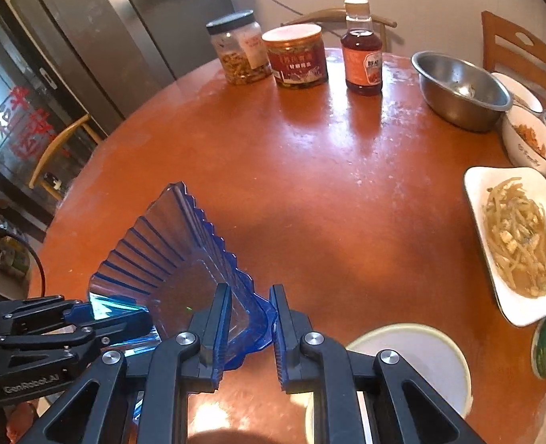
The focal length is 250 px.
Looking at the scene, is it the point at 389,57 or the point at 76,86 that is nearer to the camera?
the point at 389,57

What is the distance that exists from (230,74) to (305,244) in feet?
1.252

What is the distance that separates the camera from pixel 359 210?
0.234 meters

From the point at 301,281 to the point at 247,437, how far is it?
14.9 centimetres

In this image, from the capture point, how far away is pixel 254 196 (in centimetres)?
27.2

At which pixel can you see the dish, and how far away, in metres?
(177, 258), 0.164 metres

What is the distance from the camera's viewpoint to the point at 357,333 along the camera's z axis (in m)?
0.177

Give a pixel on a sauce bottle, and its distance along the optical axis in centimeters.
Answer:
(361,50), 26.5 centimeters

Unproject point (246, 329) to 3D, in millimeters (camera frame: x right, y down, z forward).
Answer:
(-14, 61, 130)

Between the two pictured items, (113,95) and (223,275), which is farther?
(113,95)

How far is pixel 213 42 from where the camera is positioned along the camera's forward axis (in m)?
0.359

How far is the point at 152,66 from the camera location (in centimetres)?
69.7

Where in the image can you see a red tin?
[297,56]

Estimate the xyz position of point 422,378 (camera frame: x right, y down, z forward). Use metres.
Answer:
(0.049, 0.049, 0.056)

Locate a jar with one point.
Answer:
(239,50)

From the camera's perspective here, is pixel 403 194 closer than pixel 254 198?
Yes

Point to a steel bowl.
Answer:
[460,90]

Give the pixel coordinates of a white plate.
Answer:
(409, 358)

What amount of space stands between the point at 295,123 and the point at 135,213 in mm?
259

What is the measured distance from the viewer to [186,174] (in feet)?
1.056

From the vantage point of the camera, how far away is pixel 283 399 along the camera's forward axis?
161 millimetres

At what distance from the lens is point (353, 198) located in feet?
0.794

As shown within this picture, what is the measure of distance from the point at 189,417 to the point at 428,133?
419 millimetres
